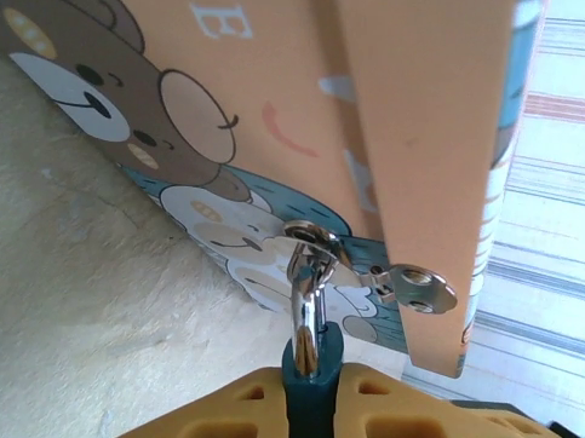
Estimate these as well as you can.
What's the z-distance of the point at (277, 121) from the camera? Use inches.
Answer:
Close to 2.6 inches.
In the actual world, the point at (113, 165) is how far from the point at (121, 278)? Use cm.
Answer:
Approximately 2.7 centimeters.
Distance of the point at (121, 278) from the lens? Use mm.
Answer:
It's about 111 millimeters away.
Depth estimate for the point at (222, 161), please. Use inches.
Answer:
Around 3.2 inches.
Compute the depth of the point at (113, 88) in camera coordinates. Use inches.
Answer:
The point at (113, 88) sits about 2.9 inches away.
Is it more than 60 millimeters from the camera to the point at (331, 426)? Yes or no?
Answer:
Yes.
